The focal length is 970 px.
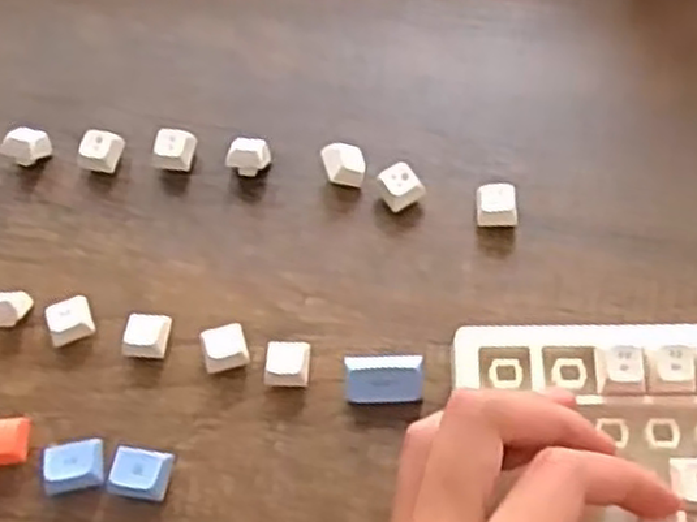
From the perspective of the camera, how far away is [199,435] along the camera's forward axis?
1.314 feet

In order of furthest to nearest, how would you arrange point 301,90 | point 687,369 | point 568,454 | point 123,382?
point 301,90 > point 123,382 > point 687,369 > point 568,454

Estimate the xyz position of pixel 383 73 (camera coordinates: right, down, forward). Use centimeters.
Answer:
(1.8, -9.7, 49.0)

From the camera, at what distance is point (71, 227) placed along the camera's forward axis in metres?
0.46

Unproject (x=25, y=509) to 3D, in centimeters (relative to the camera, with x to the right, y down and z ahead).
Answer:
(-12.9, 9.9, 40.0)

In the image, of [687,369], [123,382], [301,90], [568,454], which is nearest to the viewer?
[568,454]

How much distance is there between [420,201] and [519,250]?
51mm

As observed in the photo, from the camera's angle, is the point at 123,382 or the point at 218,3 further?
the point at 218,3

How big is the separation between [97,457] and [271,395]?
7.3 cm

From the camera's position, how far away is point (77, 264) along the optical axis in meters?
0.44

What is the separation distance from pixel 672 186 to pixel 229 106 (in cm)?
22.0

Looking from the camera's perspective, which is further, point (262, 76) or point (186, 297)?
point (262, 76)

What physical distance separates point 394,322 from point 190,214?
0.11m

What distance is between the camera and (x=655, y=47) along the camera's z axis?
490 mm

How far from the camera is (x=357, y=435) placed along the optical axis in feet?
1.30

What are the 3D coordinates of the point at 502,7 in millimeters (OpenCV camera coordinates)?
(83, -137, 507)

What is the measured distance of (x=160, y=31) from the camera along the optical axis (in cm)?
51.8

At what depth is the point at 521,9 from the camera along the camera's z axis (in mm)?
507

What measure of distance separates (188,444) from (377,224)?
12.8 cm

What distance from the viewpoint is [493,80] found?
48.7 centimetres

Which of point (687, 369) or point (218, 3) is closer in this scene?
point (687, 369)

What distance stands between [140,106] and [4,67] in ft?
0.26

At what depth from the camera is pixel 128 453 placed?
1.275 feet
